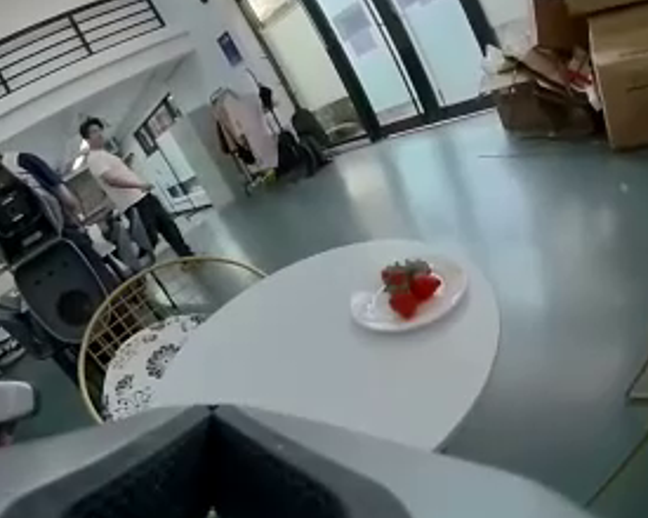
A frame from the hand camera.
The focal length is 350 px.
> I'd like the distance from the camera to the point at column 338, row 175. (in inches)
150.2 in.
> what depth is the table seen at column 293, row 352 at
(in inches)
18.6 in.
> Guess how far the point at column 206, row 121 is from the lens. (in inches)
190.3 in.
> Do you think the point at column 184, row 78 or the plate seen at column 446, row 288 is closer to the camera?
The plate seen at column 446, row 288.
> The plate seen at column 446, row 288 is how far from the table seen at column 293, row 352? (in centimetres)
21.1 cm.
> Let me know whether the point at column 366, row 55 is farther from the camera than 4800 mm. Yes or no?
No.
